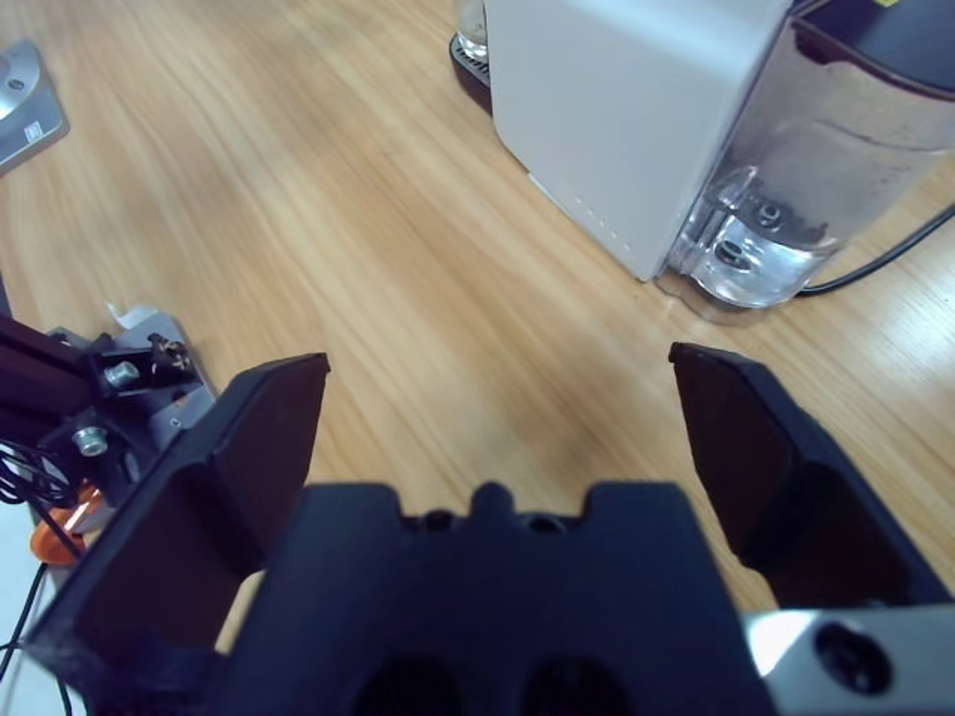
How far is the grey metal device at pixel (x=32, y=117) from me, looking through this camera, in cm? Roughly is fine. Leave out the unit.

39

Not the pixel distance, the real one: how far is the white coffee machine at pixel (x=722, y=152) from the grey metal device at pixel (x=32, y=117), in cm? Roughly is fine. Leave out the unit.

58

